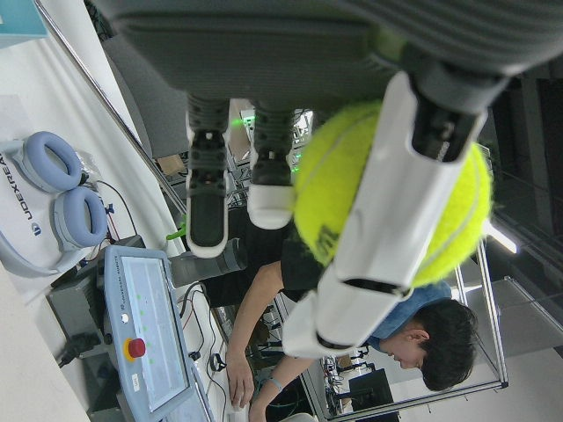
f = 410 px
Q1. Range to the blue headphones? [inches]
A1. 22.8 inches

